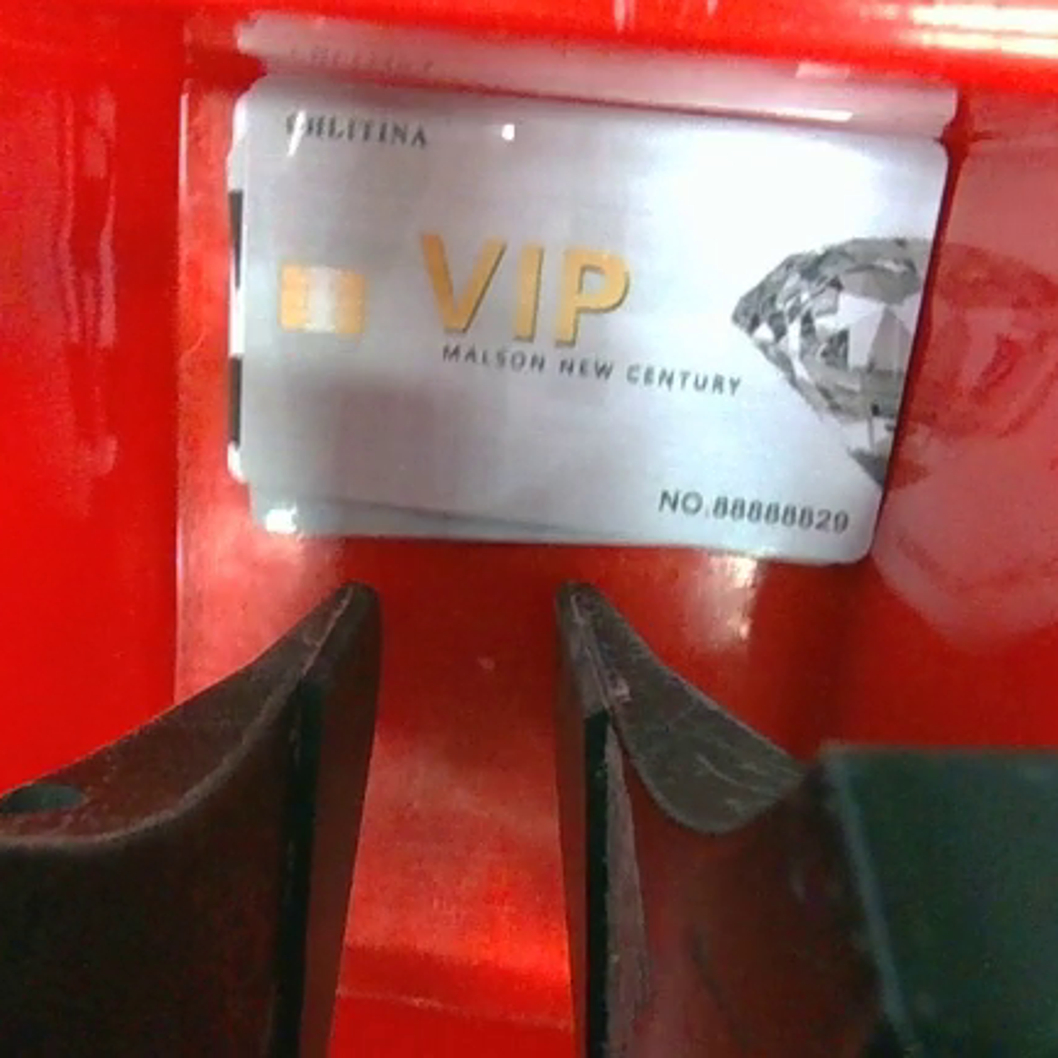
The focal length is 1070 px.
how long is the whitish credit card located at 579,300 actually, not in the image
Roughly is fine. Tell me briefly.
around 9 centimeters
will need to grip the whitish credit card located at 579,300, how wide is it
Roughly is fine. Tell me briefly.
That'd be about 5 centimeters.
